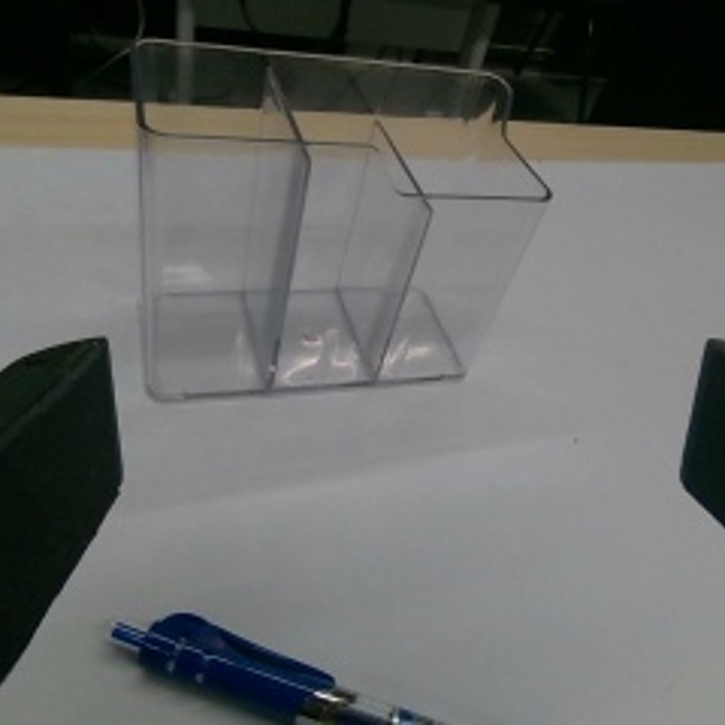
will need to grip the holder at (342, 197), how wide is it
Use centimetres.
13.0 centimetres.
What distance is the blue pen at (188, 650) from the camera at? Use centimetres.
16.8 centimetres.
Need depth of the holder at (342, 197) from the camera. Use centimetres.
20.3 centimetres.
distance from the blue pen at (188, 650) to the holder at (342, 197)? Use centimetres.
13.6 centimetres.
